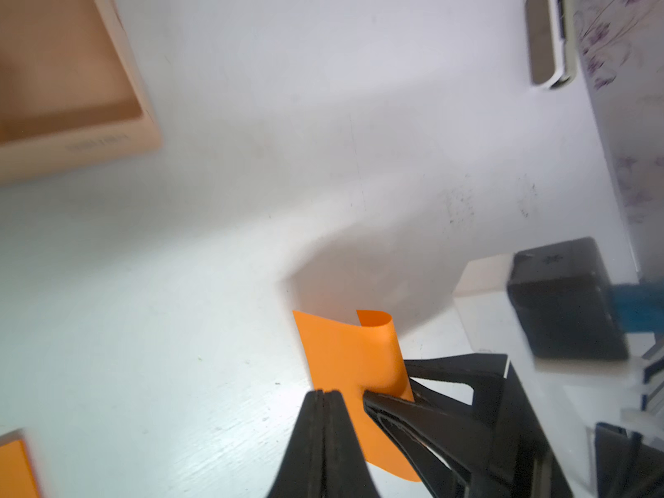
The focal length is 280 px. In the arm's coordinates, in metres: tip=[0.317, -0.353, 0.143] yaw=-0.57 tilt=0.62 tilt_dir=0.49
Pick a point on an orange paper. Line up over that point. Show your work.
Orange paper: pixel (353, 355)
Going straight down, the gripper lands at: (269, 323)
Offset right in the image ≈ 0.046 m
Offset up in the image ≈ -0.011 m
Image right, in the arm's axes = (cos(yaw), sin(yaw)) = (cos(-0.57), sin(-0.57)) = (0.842, -0.540)
Image up, in the arm's axes = (-sin(yaw), cos(yaw)) = (0.540, 0.842)
Move = offset right × image right + offset up × image up = 0.046 × (0.842, -0.540) + (-0.011) × (0.540, 0.842) = (0.033, -0.034) m
Target = tip + move = (0.317, -0.353) + (0.033, -0.034) = (0.350, -0.387) m
Distance to move = √(0.033² + (-0.034)²) = 0.047 m
Already lined up (within 0.02 m)? 0.047 ≥ 0.02, so no
